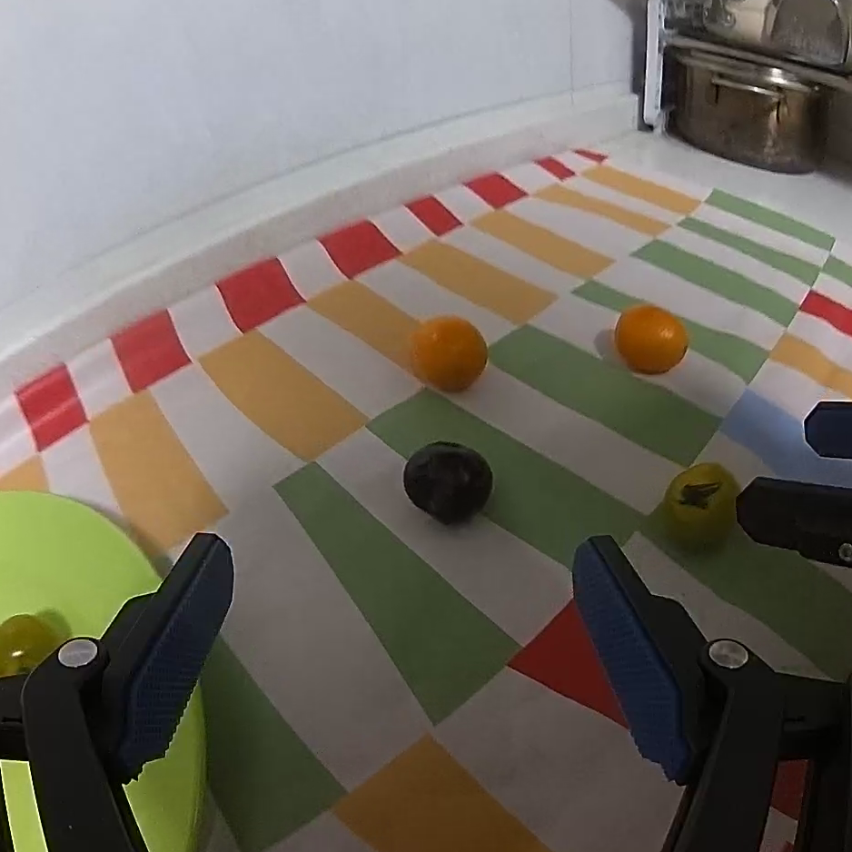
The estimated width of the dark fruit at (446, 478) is 0.030 m.
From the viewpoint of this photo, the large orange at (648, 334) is 0.234 m away.
